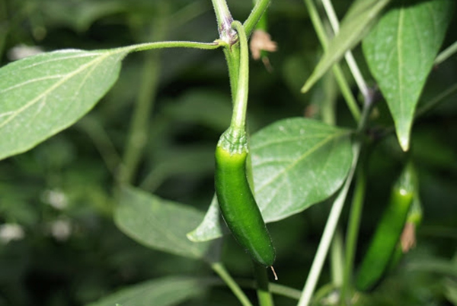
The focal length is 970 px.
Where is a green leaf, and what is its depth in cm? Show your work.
Pixel: (290, 169)
Edges: (193, 239), (346, 130)
Span in the image = √((346 − 193)² + (239 − 130)²) = 188 px
True span ≈ 7.6 cm
Depth = focal length × true span / span in the image = 970 × 7.6 / 188 = 39.2 cm
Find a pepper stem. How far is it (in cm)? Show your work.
Pixel: (241, 82)
Edges: (239, 130), (241, 23)
Span in the image = √((241 − 239)² + (130 − 23)²) = 107 px
True span ≈ 3.4 cm
Depth = focal length × true span / span in the image = 970 × 3.4 / 107 = 30.8 cm
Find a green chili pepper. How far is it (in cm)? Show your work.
Pixel: (235, 172)
Edges: (233, 24), (254, 259)
Span in the image = √((254 − 233)² + (259 − 24)²) = 236 px
True span ≈ 7.6 cm
Depth = focal length × true span / span in the image = 970 × 7.6 / 236 = 31.2 cm
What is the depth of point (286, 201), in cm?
37.3
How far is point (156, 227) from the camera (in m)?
0.493
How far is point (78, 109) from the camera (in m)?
0.322
